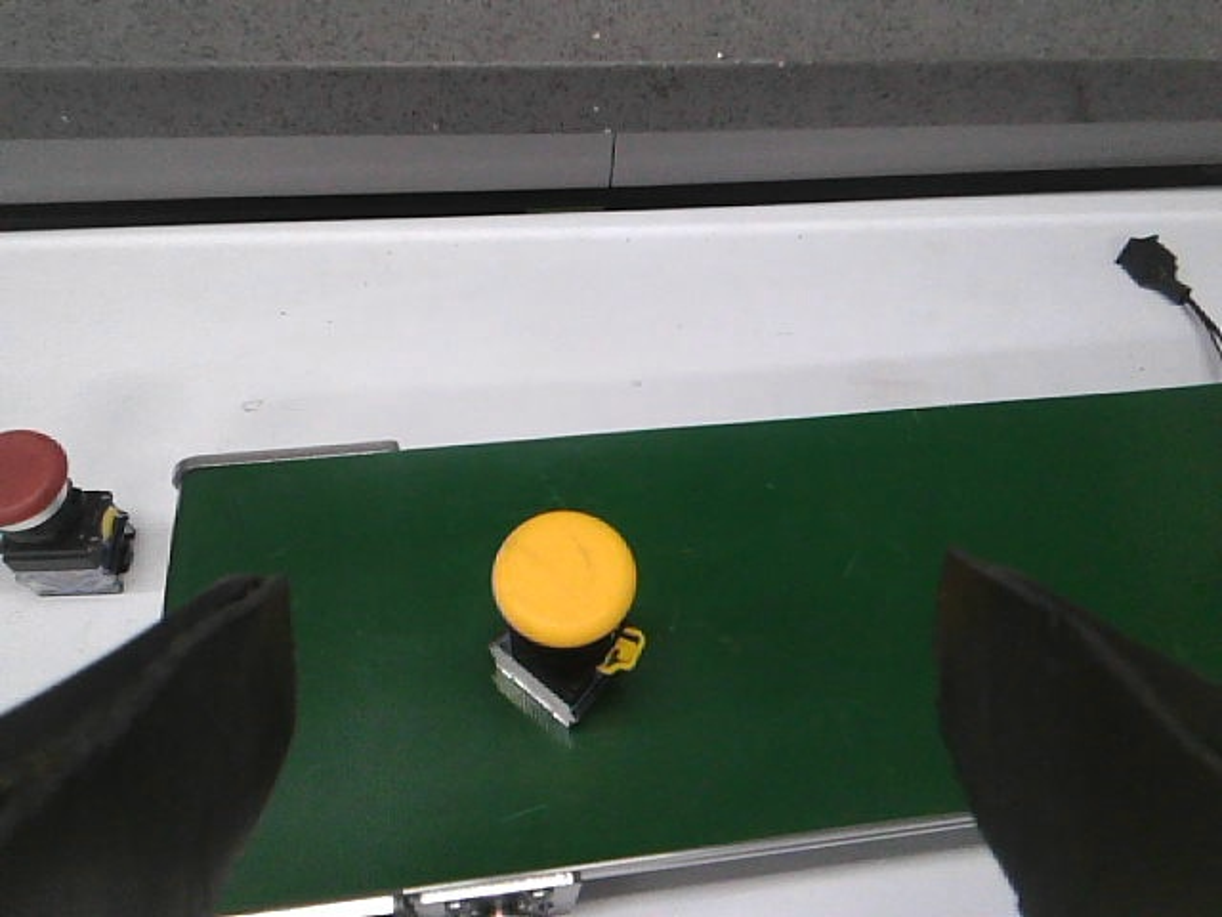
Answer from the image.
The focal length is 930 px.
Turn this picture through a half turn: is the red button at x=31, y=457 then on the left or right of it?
right
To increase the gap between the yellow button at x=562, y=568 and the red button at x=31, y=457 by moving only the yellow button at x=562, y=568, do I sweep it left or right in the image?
right
